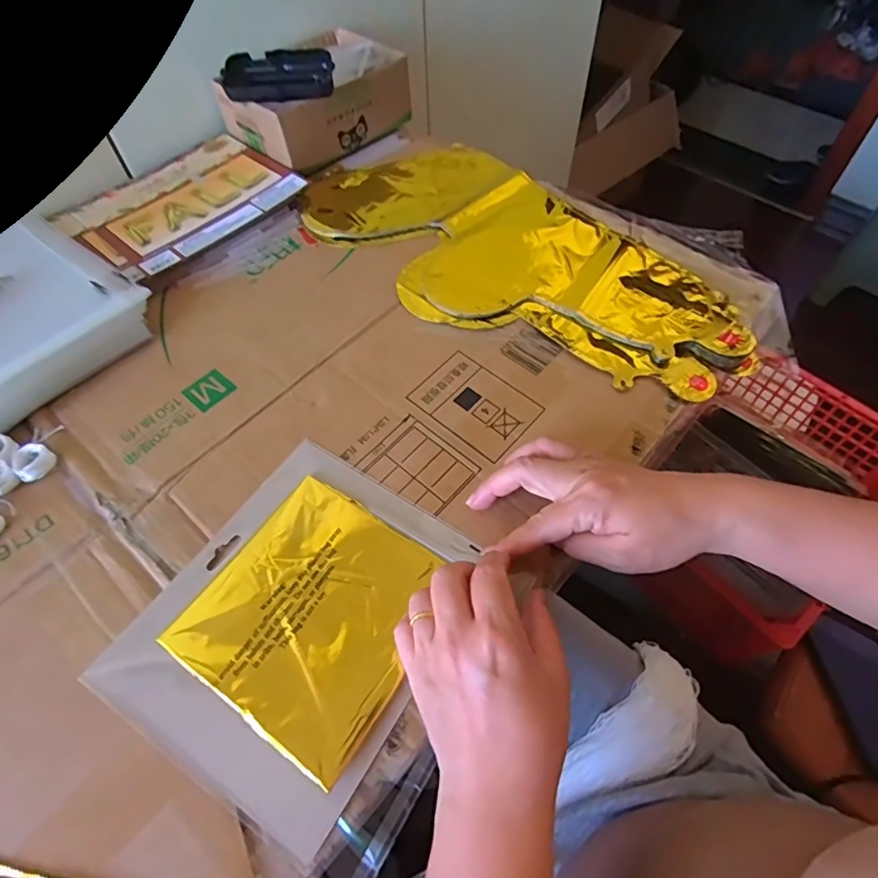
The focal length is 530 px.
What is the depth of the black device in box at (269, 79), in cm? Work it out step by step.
Opposite edges: (219, 77), (332, 74)
Physical size ≈ 11.7 cm
Size in pixels = √((332 - 219)² + (77 - 74)²) = 113 px
Depth = focal length × physical size / size in pixels = 530 × 11.7 / 113 = 54.9 cm
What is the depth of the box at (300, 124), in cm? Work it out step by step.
Opposite edges: (230, 134), (408, 66)
Physical size ≈ 22.0 cm
Size in pixels = √((408 - 230)² + (134 - 66)²) = 191 px
Depth = focal length × physical size / size in pixels = 530 × 22.0 / 191 = 61.0 cm
